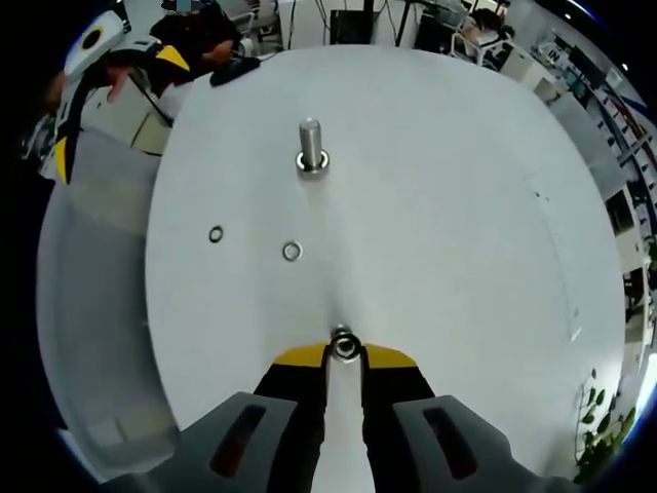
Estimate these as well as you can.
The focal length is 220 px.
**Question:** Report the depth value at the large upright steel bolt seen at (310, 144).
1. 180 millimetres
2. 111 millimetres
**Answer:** 1.

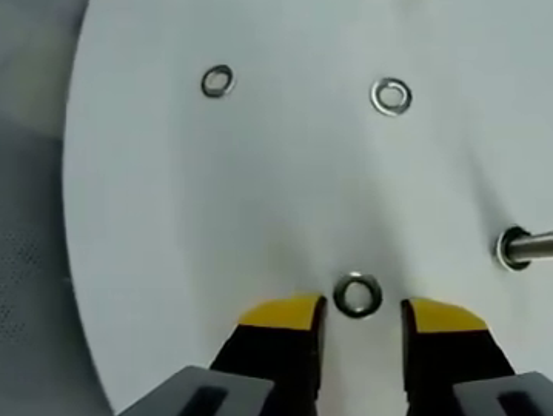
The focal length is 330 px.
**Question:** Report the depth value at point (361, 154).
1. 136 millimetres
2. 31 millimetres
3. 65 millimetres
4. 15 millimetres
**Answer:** 1.

